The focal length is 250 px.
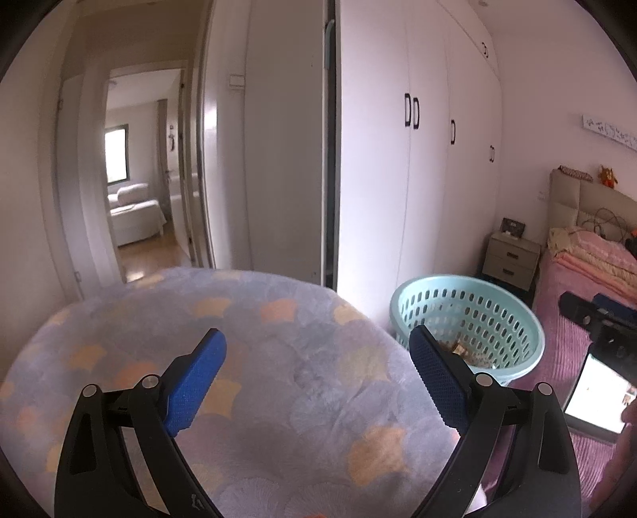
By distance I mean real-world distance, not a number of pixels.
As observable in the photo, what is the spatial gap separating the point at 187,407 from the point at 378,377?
189 millimetres

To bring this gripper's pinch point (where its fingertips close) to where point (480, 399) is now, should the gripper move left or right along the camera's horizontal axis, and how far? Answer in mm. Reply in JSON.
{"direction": "right", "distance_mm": 52}

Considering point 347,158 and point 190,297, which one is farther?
point 347,158

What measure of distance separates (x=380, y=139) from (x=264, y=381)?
0.677 metres

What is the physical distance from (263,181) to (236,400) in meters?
0.834

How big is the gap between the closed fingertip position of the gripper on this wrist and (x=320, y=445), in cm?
10.8

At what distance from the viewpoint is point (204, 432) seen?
0.150 meters

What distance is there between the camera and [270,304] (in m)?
0.322

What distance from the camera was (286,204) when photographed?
2.562 ft

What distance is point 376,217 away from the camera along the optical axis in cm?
72.8

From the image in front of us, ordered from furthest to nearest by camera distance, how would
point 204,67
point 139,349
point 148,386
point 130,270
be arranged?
point 130,270, point 204,67, point 139,349, point 148,386

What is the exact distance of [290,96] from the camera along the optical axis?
62.0cm

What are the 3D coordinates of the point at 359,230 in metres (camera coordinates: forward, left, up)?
(0.689, -0.117, 0.093)

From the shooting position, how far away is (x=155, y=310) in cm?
28.2

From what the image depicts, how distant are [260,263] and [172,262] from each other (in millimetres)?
1792

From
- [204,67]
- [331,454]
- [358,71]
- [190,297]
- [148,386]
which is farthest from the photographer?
[204,67]

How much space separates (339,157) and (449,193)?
2.535ft

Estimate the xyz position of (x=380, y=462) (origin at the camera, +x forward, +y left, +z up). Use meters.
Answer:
(0.135, -0.047, -0.150)

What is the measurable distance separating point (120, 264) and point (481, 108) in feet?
10.636

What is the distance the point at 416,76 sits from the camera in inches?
25.41

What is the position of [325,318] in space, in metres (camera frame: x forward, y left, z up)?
(0.299, -0.009, -0.068)

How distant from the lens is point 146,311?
278mm

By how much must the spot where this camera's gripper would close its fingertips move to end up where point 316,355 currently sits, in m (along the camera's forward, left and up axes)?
(0.112, 0.002, -0.061)

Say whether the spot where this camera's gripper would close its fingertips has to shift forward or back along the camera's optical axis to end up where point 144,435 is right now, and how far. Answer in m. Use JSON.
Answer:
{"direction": "back", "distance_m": 0.090}

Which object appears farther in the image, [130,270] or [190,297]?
[130,270]

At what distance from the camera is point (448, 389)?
69 millimetres
